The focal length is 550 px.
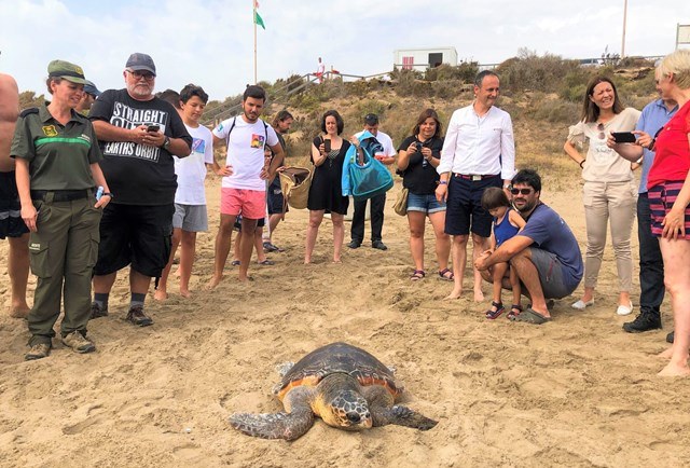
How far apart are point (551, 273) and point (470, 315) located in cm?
76

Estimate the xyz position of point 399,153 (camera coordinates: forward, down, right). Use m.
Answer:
(5.95, -0.87, 0.59)

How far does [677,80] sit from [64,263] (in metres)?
4.25

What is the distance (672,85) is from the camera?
11.3 ft

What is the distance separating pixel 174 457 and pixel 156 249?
2.34m

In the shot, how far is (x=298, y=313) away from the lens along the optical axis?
496cm

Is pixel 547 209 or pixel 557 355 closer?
pixel 557 355

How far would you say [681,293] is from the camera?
339 cm

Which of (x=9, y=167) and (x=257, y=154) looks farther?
(x=257, y=154)

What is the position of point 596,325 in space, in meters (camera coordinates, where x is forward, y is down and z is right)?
(4.41, 0.73, 2.01)

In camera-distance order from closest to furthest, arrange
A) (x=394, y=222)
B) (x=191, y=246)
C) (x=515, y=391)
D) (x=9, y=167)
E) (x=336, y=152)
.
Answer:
(x=515, y=391) < (x=9, y=167) < (x=191, y=246) < (x=336, y=152) < (x=394, y=222)

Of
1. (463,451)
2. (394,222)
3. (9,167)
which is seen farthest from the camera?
(394,222)

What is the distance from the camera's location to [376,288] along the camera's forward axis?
5.69 metres

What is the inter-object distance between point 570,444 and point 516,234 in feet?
7.38

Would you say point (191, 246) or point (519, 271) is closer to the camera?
point (519, 271)

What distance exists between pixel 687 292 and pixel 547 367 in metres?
0.96

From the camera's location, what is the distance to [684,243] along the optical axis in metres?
3.35

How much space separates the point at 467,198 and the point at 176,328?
282 centimetres

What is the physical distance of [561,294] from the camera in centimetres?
471

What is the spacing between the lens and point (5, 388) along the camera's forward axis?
3.31m

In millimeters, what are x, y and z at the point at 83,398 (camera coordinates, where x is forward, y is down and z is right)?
(3201, 956, -1520)

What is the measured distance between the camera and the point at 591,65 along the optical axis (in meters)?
30.4

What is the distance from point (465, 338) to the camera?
4.21 metres
